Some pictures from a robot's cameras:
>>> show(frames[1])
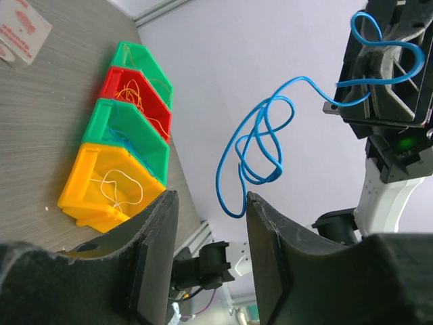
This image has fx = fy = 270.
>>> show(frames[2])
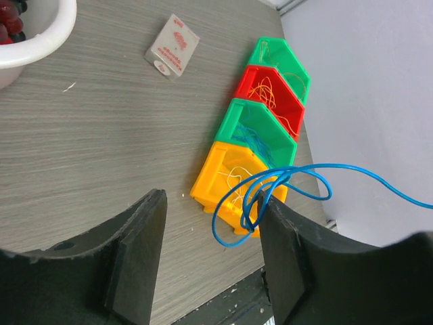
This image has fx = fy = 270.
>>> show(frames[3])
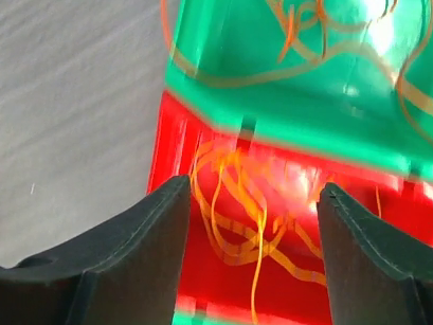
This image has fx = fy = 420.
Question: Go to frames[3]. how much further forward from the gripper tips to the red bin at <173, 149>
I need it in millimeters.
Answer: 77

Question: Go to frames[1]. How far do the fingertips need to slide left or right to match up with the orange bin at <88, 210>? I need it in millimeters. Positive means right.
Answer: -177

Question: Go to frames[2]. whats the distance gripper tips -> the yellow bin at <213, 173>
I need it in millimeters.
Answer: 316

